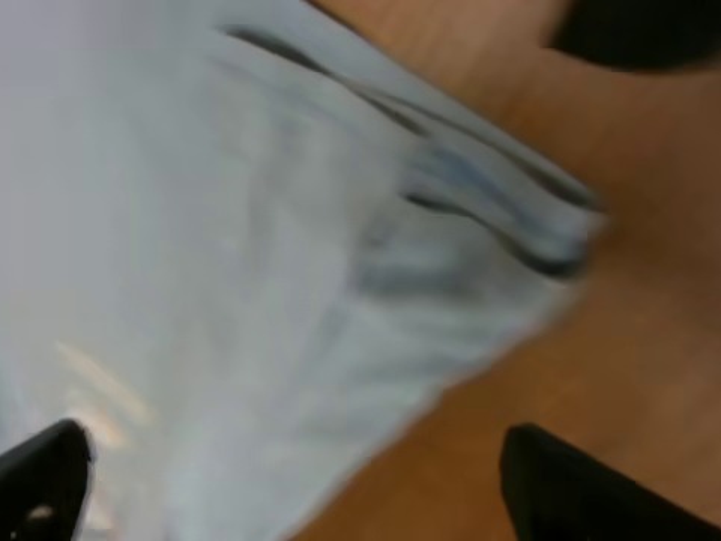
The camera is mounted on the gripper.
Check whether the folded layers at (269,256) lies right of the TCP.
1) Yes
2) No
2
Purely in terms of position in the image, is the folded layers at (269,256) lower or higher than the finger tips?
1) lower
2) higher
2
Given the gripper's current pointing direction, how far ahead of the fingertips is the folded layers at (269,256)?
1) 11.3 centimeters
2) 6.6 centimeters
1
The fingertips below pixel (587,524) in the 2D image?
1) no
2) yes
1
